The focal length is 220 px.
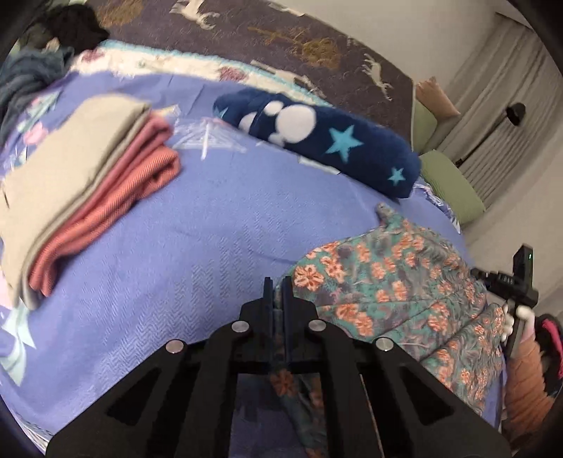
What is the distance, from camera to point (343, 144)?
292 mm

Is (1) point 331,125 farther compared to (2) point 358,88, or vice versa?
(2) point 358,88

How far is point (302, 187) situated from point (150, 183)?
0.491 ft

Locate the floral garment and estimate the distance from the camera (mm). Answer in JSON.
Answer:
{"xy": [397, 282], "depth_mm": 173}

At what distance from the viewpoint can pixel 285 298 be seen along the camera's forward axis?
9.9 centimetres

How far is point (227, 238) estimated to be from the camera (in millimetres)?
149

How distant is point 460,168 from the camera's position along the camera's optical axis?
1077mm

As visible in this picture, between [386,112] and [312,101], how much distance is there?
57.1 cm

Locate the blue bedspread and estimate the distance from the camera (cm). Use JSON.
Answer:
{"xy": [183, 229], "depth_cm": 14.4}

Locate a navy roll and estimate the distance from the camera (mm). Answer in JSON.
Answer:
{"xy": [316, 137], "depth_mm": 303}

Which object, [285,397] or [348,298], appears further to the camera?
[348,298]

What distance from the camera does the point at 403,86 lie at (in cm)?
94.2

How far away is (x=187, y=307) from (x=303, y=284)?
0.233ft

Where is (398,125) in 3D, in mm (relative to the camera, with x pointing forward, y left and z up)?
(981, -662, 576)

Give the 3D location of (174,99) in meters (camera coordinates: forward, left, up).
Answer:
(0.366, 0.225, 0.279)

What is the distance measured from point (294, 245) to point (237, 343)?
0.340ft

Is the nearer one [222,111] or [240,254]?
[240,254]

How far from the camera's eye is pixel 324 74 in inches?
30.55

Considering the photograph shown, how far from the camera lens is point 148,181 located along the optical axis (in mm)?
157

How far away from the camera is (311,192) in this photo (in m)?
0.225
